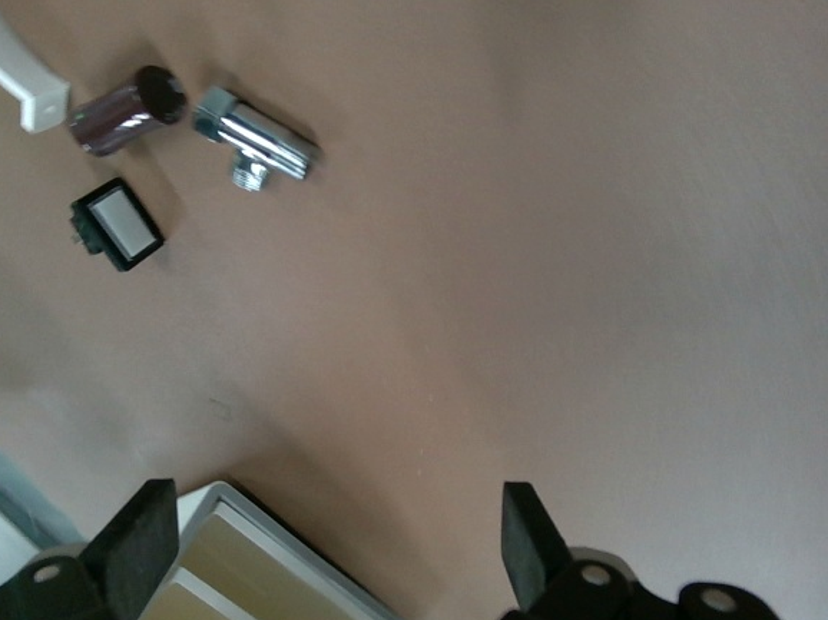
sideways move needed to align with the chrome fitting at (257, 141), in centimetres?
My estimate is 4.5 centimetres to the left.
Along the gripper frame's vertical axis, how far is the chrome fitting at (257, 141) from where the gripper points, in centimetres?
It's 12.9 centimetres up.
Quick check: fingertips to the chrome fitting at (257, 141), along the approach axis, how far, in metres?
Still 0.109 metres.
